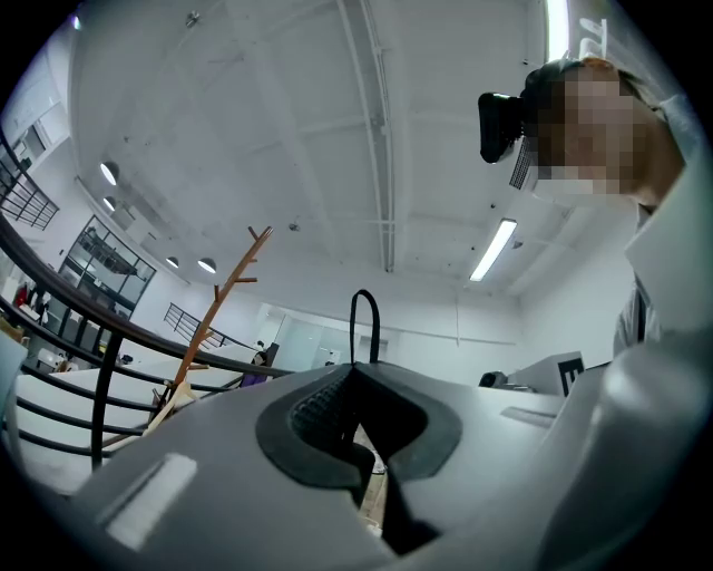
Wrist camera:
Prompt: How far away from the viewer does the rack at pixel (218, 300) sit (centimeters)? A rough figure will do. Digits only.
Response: 57

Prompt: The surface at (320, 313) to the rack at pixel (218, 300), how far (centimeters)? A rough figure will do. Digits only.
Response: 303

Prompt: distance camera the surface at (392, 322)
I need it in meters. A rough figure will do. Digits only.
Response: 3.19

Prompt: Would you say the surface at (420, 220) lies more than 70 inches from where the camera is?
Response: Yes

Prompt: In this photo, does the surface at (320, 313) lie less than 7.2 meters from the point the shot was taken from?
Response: Yes

